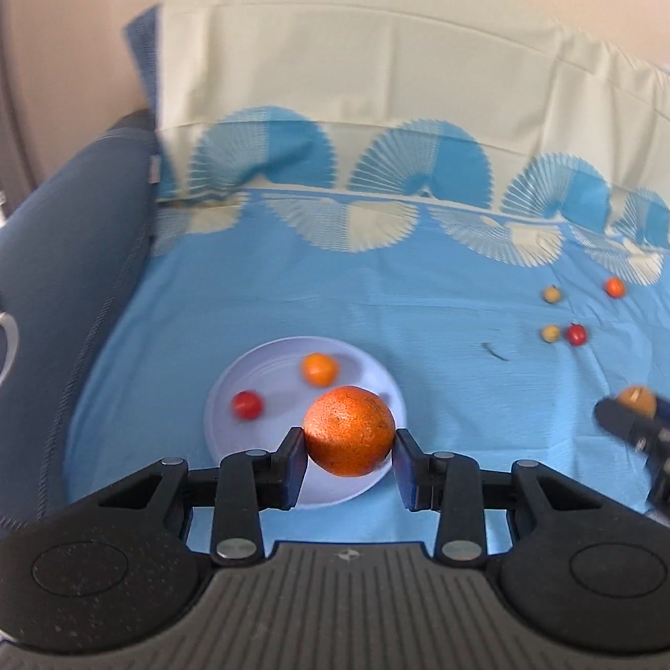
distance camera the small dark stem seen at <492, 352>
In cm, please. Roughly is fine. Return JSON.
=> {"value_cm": 46}
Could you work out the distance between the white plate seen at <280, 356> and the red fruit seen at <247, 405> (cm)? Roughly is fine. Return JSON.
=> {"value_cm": 8}
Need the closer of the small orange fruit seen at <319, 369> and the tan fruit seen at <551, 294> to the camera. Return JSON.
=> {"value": "small orange fruit"}
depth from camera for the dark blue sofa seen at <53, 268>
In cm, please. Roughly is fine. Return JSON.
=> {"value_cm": 32}
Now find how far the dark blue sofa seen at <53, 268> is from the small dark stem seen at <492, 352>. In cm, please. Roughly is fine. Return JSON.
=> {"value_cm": 53}
